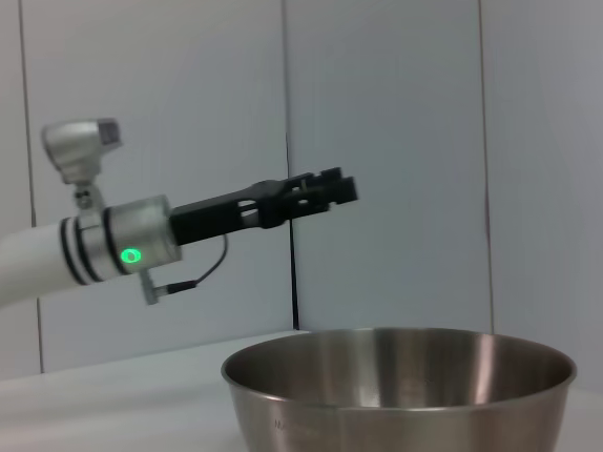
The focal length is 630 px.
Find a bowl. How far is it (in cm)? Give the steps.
Pixel: (321, 428)
Edge pixels: (234, 407), (563, 407)
Size in pixels = 563 - 234 = 329 px
Physical size ≈ 17.9 cm
Depth = focal length * physical size / size in pixels = 630 * 17.9 / 329 = 34.3 cm
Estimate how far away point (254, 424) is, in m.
0.358
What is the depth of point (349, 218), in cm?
92.3
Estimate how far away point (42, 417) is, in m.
0.632
